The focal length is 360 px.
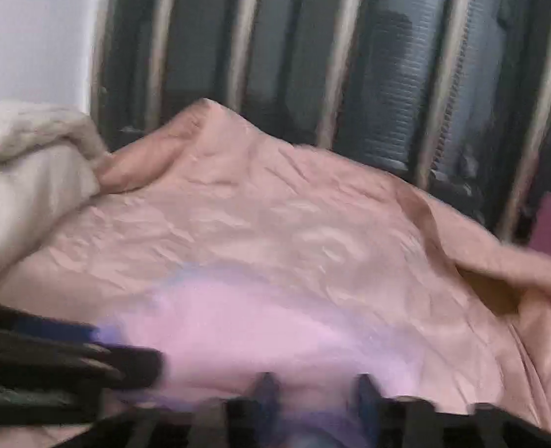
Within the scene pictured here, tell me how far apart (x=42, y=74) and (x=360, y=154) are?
0.594 metres

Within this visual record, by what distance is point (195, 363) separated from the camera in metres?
0.168

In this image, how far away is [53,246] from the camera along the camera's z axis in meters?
0.295

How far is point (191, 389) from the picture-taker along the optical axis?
162mm

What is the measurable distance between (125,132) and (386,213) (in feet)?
1.618

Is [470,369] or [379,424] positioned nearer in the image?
[379,424]

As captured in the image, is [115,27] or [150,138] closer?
[150,138]

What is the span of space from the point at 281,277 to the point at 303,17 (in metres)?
0.381

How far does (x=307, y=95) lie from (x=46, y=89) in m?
0.496

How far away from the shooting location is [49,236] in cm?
29.4

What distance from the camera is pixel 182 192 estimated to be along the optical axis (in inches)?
17.37

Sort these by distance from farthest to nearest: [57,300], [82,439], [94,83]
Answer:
[94,83]
[57,300]
[82,439]

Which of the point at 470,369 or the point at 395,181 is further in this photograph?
the point at 395,181

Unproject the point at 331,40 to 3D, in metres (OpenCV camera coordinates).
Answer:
(0.068, -0.254, 0.454)

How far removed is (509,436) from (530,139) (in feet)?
1.456

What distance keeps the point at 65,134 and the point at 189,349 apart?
28.6cm

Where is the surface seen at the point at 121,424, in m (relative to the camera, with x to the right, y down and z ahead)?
(-0.038, 0.045, 0.072)

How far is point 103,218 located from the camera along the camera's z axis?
36.6 centimetres

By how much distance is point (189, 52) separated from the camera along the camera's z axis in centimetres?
51.4

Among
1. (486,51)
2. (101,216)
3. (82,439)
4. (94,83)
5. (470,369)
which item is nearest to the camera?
(82,439)

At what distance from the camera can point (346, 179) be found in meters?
0.455

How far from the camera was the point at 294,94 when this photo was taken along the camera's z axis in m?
0.501

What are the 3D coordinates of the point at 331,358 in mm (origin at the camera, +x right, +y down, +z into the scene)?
(25, 61, 159)
